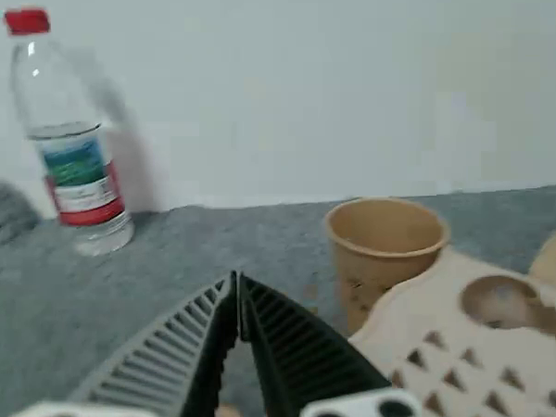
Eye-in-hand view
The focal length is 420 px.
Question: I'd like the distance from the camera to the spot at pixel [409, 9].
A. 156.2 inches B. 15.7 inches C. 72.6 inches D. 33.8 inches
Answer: B. 15.7 inches

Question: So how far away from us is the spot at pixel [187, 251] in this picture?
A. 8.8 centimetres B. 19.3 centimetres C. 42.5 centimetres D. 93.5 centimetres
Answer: C. 42.5 centimetres

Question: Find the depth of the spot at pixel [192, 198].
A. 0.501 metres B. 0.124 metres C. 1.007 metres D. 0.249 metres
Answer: A. 0.501 metres

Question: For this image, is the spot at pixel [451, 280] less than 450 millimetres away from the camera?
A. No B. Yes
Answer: B. Yes

